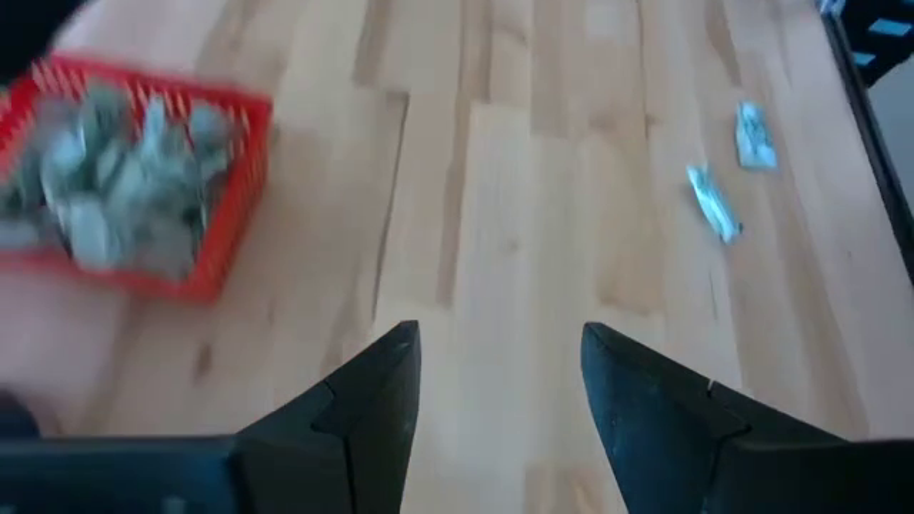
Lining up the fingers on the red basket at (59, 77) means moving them 226 mm to the left and 64 mm up.
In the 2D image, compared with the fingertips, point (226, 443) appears lower.
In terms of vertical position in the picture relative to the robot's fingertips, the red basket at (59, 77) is further up.
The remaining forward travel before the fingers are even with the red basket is 167 mm.
